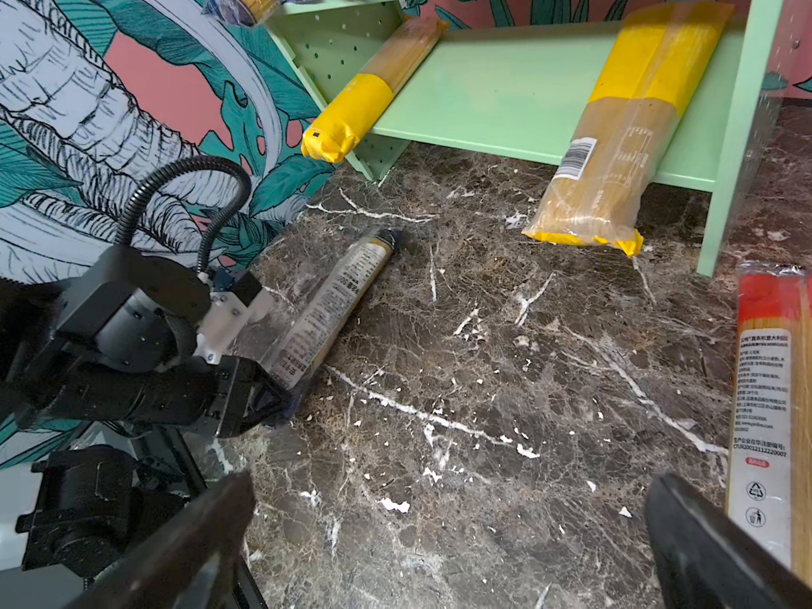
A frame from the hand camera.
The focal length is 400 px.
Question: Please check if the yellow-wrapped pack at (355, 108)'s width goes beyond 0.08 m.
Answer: No

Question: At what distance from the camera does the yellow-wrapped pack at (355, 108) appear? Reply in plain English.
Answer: Measured from the camera, the yellow-wrapped pack at (355, 108) is 19.6 in away.

